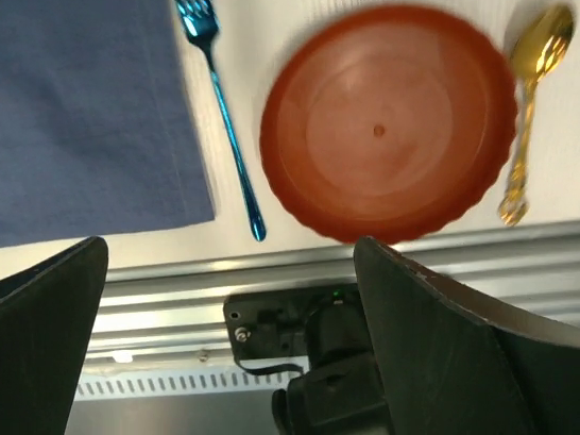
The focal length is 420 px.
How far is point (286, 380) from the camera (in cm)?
40.9
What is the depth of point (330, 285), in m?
0.359
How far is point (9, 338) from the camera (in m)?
0.084
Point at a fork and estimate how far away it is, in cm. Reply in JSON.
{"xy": [195, 14], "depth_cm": 27.6}
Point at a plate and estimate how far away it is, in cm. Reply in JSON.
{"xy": [390, 118], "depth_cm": 30.1}
